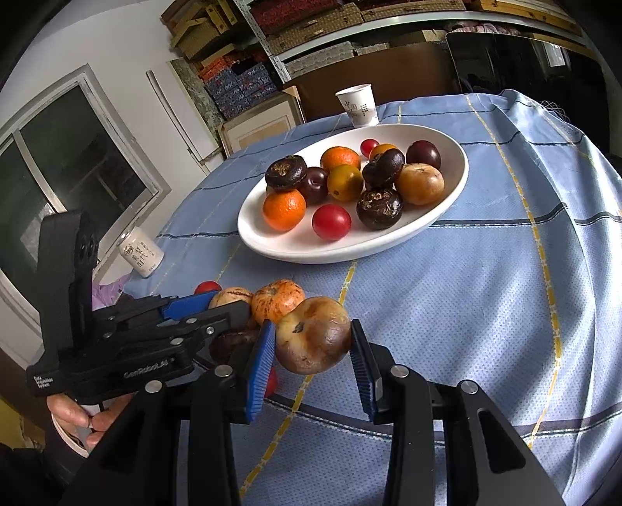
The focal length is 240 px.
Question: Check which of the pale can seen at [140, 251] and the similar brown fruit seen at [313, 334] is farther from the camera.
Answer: The pale can

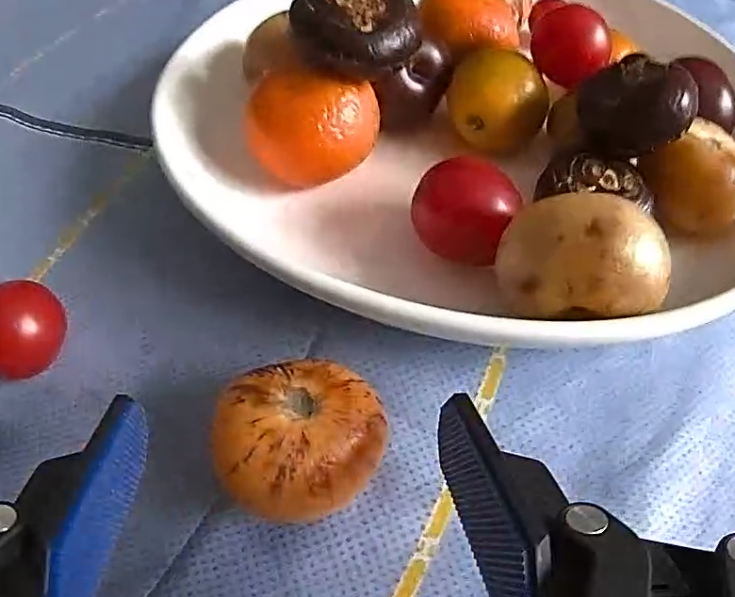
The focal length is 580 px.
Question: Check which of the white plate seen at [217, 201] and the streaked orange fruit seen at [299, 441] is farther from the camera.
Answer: The white plate

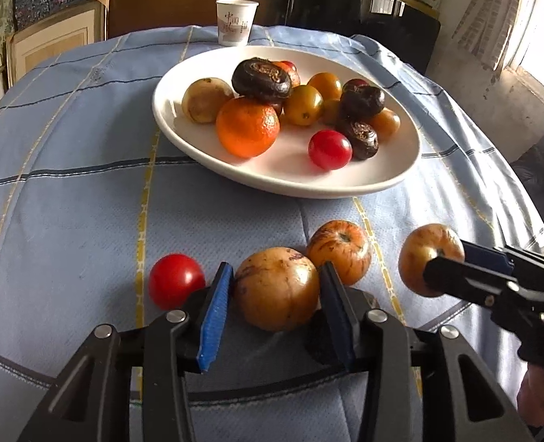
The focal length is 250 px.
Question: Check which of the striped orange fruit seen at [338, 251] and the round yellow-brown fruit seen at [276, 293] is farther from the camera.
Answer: The striped orange fruit

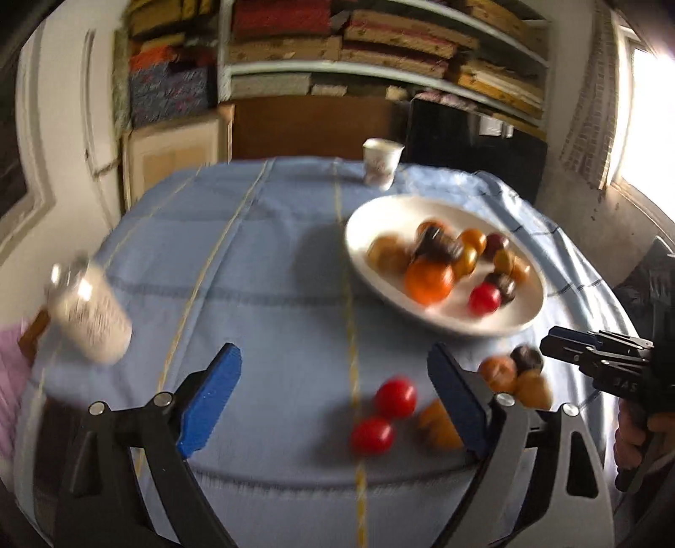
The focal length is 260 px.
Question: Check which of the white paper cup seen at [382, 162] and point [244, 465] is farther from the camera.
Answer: The white paper cup seen at [382, 162]

